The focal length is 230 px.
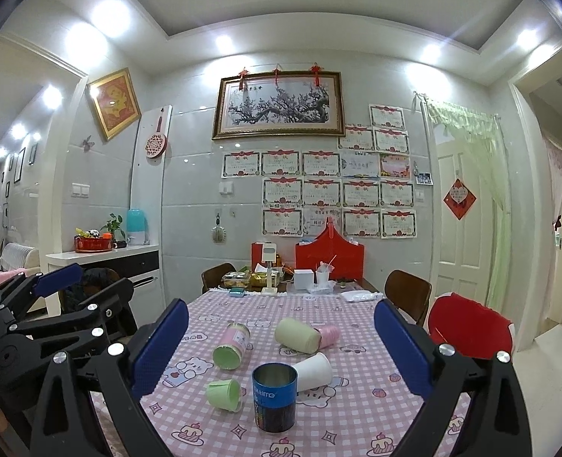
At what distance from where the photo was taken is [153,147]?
5.408ft

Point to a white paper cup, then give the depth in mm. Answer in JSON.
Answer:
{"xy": [314, 371], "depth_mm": 379}

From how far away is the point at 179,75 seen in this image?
172.9 cm

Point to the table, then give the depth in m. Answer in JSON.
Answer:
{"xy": [357, 415], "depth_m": 0.296}

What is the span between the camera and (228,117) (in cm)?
163.9

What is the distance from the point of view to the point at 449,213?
2.049 metres

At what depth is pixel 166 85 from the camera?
174.2 cm

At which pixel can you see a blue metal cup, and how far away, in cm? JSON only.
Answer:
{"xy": [275, 396], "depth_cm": 25.9}

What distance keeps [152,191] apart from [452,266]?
118.01 inches

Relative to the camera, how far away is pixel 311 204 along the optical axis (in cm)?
157.8

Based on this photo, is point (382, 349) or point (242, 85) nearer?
point (382, 349)

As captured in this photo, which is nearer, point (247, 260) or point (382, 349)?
point (382, 349)

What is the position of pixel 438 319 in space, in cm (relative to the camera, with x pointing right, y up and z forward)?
(60.2, -34.2, 69.2)

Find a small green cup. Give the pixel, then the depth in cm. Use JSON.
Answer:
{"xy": [224, 394], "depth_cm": 30.6}

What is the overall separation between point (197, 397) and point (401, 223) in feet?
5.215

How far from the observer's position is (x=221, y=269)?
1341 millimetres

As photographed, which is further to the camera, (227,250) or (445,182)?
(445,182)

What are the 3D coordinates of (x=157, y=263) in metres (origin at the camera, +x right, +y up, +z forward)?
(-0.987, -0.271, 1.670)

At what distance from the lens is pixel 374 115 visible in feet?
4.976

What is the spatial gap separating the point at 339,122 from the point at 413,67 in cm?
102.2

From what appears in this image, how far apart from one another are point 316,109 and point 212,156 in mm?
848

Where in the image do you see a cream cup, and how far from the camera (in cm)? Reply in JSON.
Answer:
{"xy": [297, 335], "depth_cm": 53.3}

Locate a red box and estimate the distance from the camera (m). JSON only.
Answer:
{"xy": [329, 252], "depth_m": 1.344}
